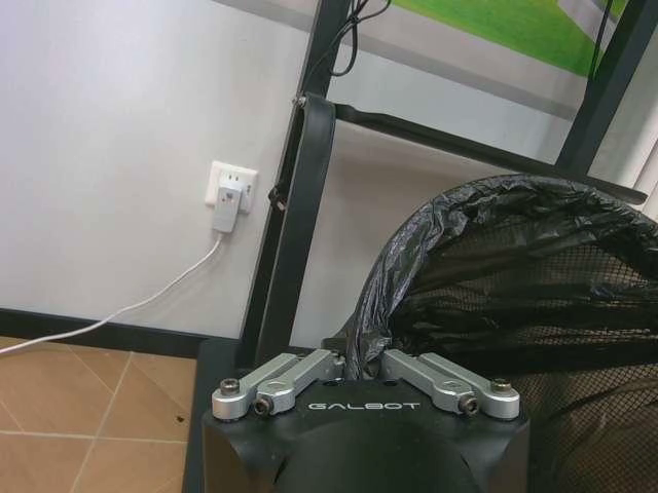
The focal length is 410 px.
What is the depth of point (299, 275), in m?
0.537
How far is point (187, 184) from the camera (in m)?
0.751
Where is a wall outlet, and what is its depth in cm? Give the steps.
Pixel: (224, 175)
Edge pixels: (209, 182), (254, 192)
Size in the image = √((254 − 209)² + (192 − 182)²) = 46 px
True size ≈ 8.5 cm
Depth = focal length × true size ÷ size in the image = 410 × 8.5 ÷ 46 = 75.8 cm
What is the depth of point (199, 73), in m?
0.687
